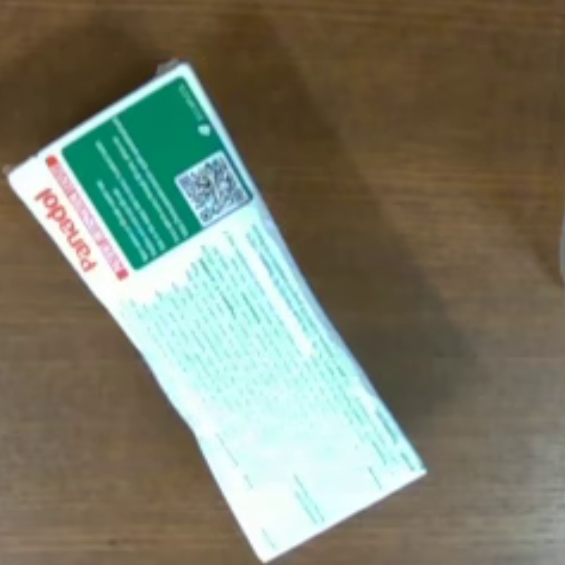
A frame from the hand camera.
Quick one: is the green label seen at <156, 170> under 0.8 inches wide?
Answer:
nope
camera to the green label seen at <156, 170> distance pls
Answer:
7.2 inches or so.
